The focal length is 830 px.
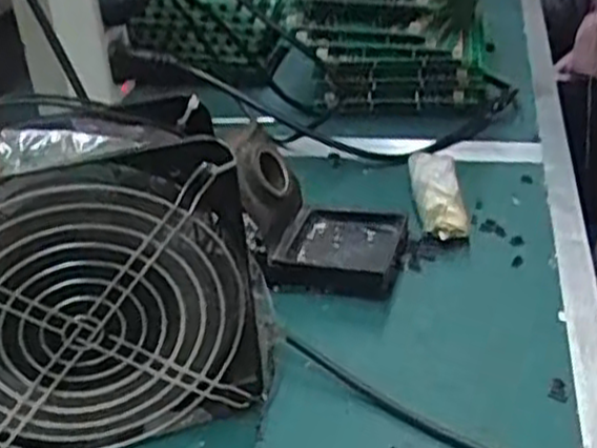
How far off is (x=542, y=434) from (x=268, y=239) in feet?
0.613

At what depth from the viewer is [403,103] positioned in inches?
25.54

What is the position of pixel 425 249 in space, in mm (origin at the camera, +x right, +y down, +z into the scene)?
(77, 16, 505)

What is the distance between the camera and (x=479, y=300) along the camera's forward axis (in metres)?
0.471

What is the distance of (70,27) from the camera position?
0.594 meters

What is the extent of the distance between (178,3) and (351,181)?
0.740ft

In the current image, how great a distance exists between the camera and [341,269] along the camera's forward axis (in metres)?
0.472

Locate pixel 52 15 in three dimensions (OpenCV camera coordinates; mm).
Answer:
(-175, -148, 595)

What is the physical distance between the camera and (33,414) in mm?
369

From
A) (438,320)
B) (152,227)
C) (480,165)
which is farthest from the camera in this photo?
(480,165)

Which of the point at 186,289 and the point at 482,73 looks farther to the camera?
the point at 482,73

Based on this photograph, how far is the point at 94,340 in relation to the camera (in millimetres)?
358

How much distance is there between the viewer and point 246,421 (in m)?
0.401

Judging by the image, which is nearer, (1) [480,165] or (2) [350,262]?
(2) [350,262]

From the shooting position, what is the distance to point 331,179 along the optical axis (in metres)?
0.610

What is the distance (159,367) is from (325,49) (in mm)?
340

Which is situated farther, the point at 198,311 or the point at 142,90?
the point at 142,90

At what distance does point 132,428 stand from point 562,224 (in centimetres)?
29.3

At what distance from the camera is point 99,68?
606 millimetres

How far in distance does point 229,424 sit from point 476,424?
11.7 cm

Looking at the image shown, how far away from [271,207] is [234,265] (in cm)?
11.9

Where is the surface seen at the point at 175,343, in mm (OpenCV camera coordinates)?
(-55, 53, 372)

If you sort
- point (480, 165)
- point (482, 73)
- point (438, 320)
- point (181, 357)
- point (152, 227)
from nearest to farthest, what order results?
point (152, 227) < point (181, 357) < point (438, 320) < point (480, 165) < point (482, 73)
